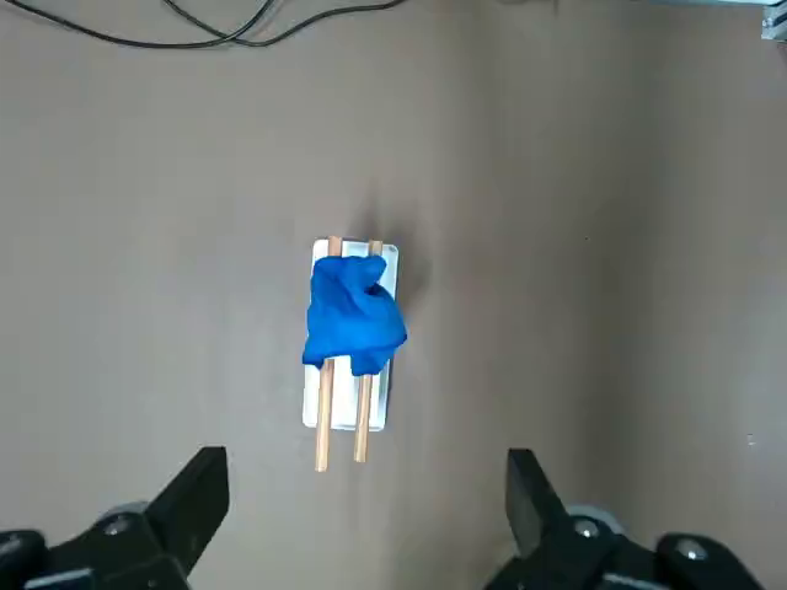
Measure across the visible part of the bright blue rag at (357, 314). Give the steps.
True size ≈ 8.6 cm
Opposite edges: (309, 309), (402, 319)
Size in pixels = √((402 - 309)² + (319 - 309)²) = 94 px
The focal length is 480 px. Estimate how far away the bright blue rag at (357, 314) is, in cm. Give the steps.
Distance = focal length · true size / size in pixels = 480 · 8.6 / 94 = 43.9 cm
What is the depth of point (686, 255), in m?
0.611
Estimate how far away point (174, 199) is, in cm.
58.6
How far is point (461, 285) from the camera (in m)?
0.606
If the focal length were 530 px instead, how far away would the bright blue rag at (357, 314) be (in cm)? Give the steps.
Distance = focal length · true size / size in pixels = 530 · 8.6 / 94 = 48.5 cm
